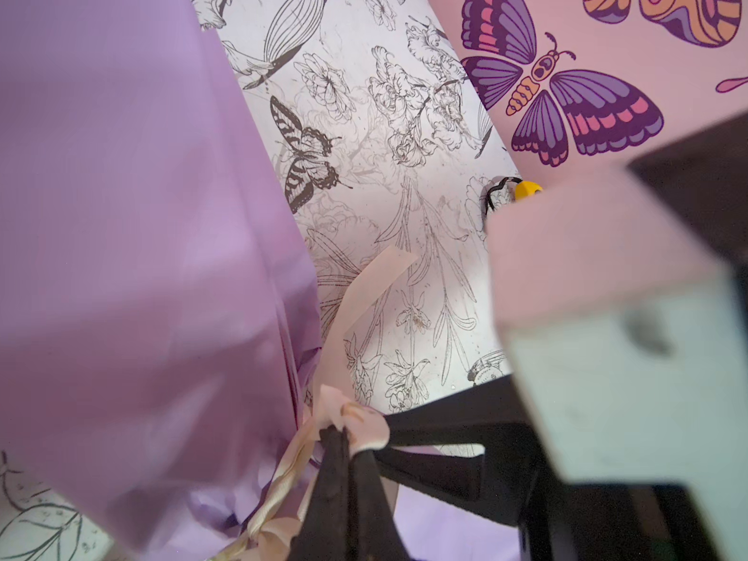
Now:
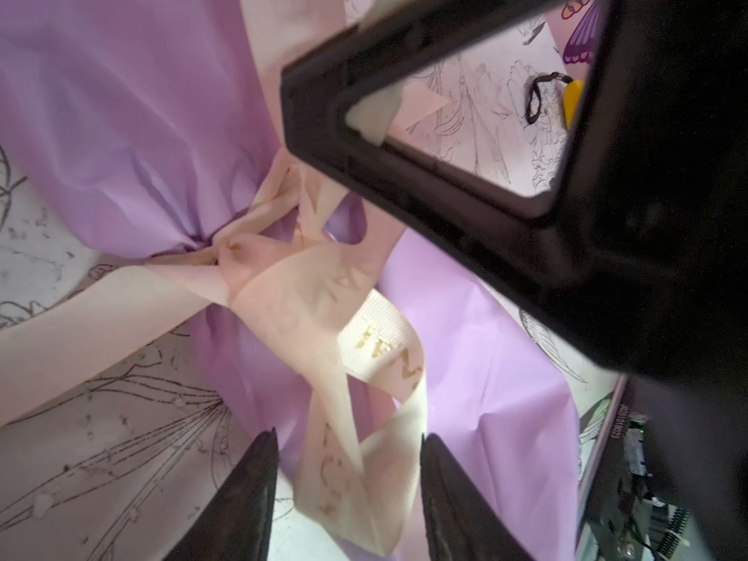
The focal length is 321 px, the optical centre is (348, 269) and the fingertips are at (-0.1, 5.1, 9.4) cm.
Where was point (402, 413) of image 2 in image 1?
out of view
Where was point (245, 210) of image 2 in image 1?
[267, 485]
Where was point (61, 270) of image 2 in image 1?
out of view
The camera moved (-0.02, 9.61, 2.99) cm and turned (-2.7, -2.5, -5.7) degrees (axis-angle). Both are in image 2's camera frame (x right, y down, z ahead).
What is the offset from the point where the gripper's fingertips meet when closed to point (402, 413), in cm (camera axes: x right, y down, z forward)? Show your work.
In image 1: out of view, so can't triangulate
Depth ~ 9.8 cm
Right of the camera ~ 1.7 cm
Down from the camera ~ 4.1 cm
From the fingertips = (right, down, depth) - fingertips = (1.7, 4.1, 9.8) - (-0.1, 5.1, 9.4) = (1.8, -1.0, 0.4) cm
Between the fingers? maybe
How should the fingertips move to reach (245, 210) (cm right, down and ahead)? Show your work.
In image 1: (267, 485)
Lens distortion: small
Corrected for the turn = (267, 485) rotated by (2.7, 2.5, 5.7) degrees = (264, 454)
Disparity in y = 454 - 210 = 244 px
Pixels from centre = 454 - 269 = 185 px
Depth = (focal length * move down - pixels from centre * move ahead) / disparity = (321 * 9.61 - 185 * 2.99) / 244 = (3084.81 - 553.15) / 244 = 2531.66 / 244 = 10.4 cm
Right of the camera = (x - centre x) * depth / focal length = (245 - 348) * 10.4 / 321 = -3.3 cm
Down from the camera = (y - centre y) * depth / focal length = (210 - 269) * 10.4 / 321 = -1.9 cm
From the fingertips = (right, down, depth) - fingertips = (-3.3, -1.9, 10.4) - (-0.1, 5.1, 9.4) = (-3.2, -7.0, 1.0) cm
Between the fingers? no
